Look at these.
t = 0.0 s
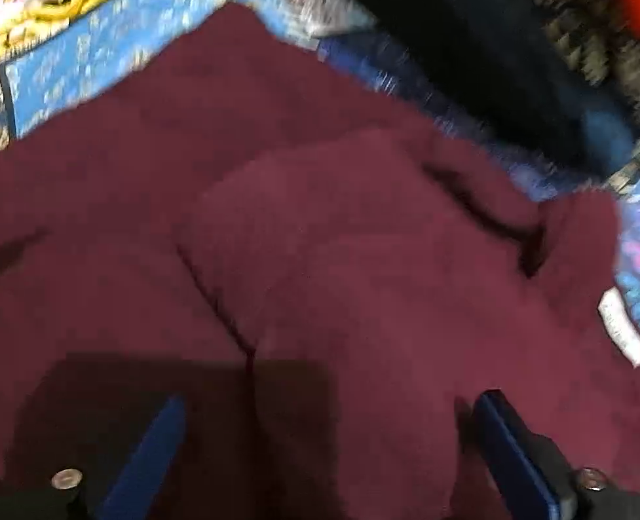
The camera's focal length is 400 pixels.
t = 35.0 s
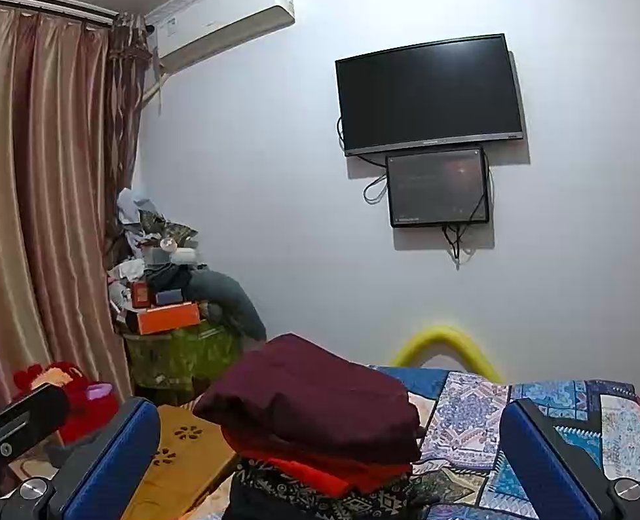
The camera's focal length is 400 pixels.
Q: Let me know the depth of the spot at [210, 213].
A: Around 206.8 centimetres.
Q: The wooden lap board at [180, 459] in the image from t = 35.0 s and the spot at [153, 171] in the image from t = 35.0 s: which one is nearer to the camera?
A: The wooden lap board at [180, 459] in the image from t = 35.0 s.
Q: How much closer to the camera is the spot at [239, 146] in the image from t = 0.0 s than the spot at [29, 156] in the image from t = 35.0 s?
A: 135.3 centimetres.
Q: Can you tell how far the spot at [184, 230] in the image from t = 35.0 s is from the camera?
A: Around 205.1 centimetres.
